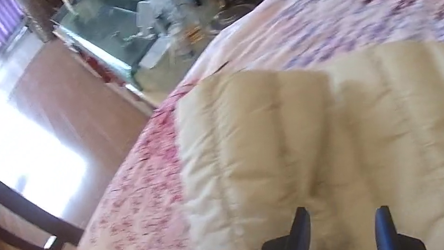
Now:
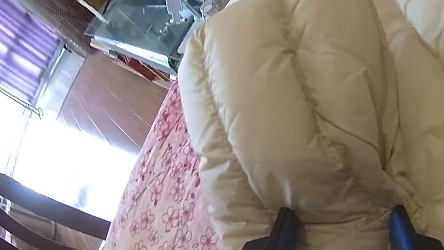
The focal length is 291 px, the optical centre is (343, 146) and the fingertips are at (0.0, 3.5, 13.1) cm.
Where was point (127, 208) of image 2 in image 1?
[107, 212]
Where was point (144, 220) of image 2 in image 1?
[124, 223]
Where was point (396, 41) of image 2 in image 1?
[326, 121]
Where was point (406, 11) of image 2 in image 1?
[338, 98]
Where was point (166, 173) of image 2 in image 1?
[146, 189]
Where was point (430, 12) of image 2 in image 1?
[353, 102]
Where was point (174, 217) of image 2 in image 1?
[152, 224]
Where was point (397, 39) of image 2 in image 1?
[327, 119]
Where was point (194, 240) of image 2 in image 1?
[168, 243]
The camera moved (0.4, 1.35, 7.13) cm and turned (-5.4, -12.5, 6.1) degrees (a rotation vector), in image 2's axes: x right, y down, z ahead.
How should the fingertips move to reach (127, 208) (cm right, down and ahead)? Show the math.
Match in image 1: (107, 212)
Lens distortion: too large to triangulate
Estimated depth ≈ 17.6 cm
Right of the camera ≈ -16.8 cm
Down from the camera ≈ 4.9 cm
From the fingertips = (right, down, depth) - fingertips = (-16.8, 4.9, 17.6) - (0.0, 3.5, 13.1) = (-16.8, 1.4, 4.5) cm
Would the fingertips close on that exact spot? no
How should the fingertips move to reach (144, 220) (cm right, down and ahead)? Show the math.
Match in image 1: (124, 223)
Lens distortion: too large to triangulate
Estimated depth ≈ 16.8 cm
Right of the camera ≈ -14.3 cm
Down from the camera ≈ 5.3 cm
From the fingertips = (right, down, depth) - fingertips = (-14.3, 5.3, 16.8) - (0.0, 3.5, 13.1) = (-14.3, 1.8, 3.7) cm
Would the fingertips close on that exact spot? no
